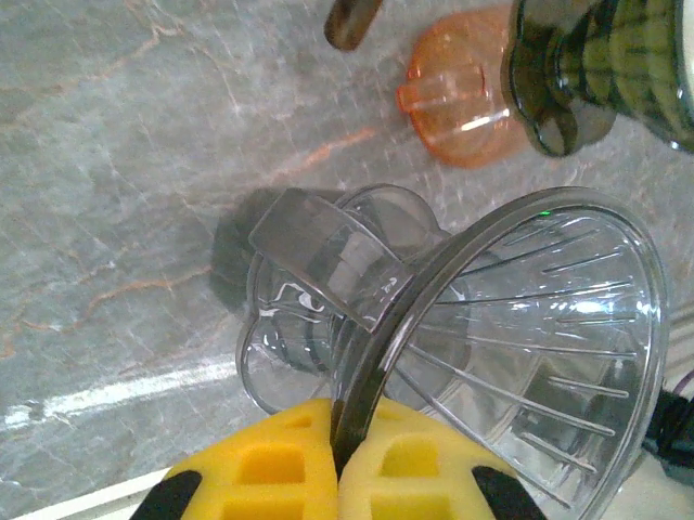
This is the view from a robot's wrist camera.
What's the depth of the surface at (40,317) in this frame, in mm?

209 millimeters.

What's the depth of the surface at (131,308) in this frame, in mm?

228 millimeters.

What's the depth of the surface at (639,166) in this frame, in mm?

430 millimeters.

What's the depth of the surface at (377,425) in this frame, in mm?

76 millimeters.

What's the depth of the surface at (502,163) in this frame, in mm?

341 millimeters.

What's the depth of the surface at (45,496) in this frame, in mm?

220 millimeters.

